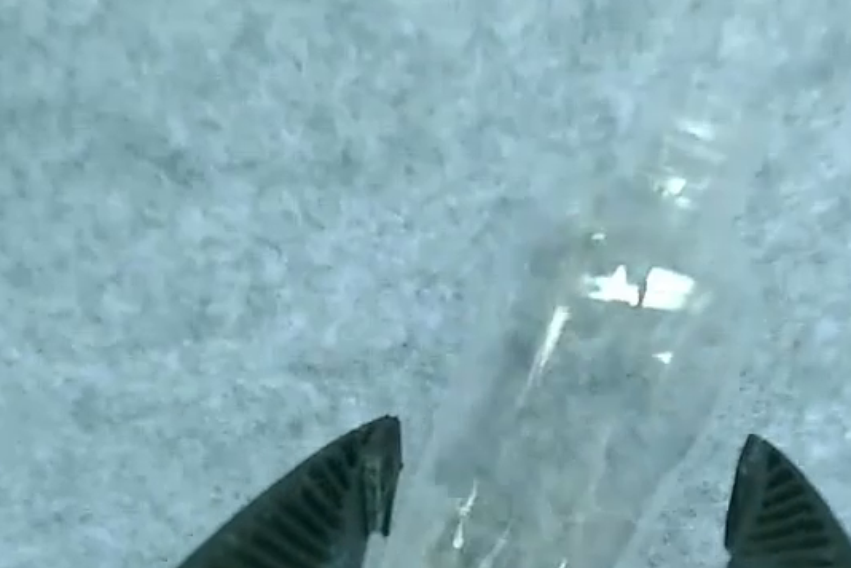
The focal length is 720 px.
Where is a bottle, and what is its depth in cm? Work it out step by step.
Pixel: (612, 362)
Opposite edges: (481, 357), (675, 467)
Span in pixels = √((675 - 481)² + (467 - 357)²) = 223 px
Actual span ≈ 4.7 cm
Depth = focal length · actual span / span in pixels = 720 · 4.7 / 223 = 15.2 cm
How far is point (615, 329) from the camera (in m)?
0.137
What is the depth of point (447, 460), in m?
0.149
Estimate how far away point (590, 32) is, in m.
0.116
